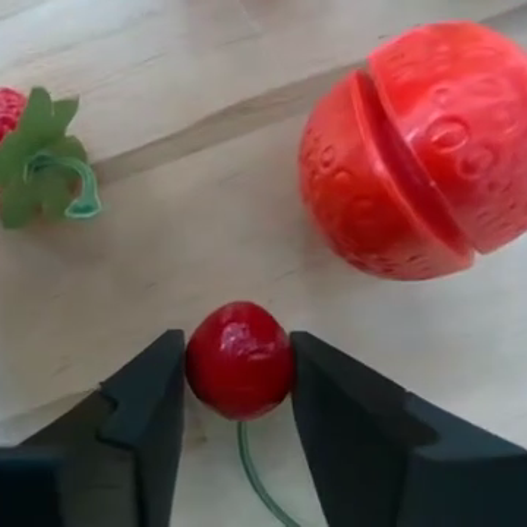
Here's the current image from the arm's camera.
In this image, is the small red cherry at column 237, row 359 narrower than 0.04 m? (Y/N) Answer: Y
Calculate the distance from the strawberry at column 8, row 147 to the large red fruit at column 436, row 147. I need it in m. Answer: About 0.071 m
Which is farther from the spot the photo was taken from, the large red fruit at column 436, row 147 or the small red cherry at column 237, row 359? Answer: The small red cherry
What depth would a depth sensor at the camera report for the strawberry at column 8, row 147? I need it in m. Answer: About 0.086 m
